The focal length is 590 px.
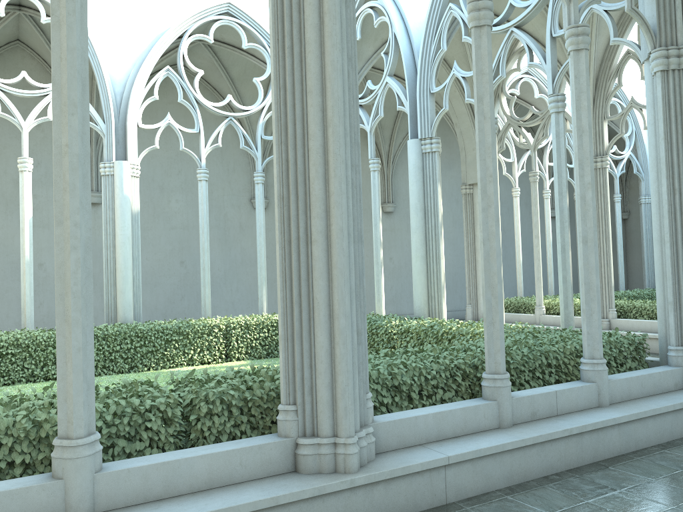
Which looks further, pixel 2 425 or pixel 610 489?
pixel 610 489

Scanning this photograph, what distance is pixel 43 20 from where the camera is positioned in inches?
439

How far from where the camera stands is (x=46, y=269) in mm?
14733

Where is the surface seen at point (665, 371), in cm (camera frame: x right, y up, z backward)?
(339, -121, -617)

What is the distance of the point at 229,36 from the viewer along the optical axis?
14.3 meters

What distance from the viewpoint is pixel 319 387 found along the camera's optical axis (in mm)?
4063

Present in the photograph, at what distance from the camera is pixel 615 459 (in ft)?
17.0

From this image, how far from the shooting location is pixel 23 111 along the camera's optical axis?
14.6 metres

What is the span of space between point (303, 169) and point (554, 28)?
5596 millimetres

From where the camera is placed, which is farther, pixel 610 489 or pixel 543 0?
pixel 543 0

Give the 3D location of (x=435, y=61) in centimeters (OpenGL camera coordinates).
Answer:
(162, 338, -1025)

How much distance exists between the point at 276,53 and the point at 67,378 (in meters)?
2.54

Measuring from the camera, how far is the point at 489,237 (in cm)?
510

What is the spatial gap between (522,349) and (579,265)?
1011 mm

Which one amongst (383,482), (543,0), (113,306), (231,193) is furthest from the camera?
(231,193)

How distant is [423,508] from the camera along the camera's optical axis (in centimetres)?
420

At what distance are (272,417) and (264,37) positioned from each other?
10.9m

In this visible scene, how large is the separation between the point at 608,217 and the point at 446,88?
5.14 m

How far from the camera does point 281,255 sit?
4.15m

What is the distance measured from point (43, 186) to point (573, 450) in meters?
14.0

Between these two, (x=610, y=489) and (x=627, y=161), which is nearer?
(x=610, y=489)

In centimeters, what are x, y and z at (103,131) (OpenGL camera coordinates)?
(-467, 244, -1159)

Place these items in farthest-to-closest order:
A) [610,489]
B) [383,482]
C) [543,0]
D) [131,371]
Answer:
1. [131,371]
2. [543,0]
3. [610,489]
4. [383,482]
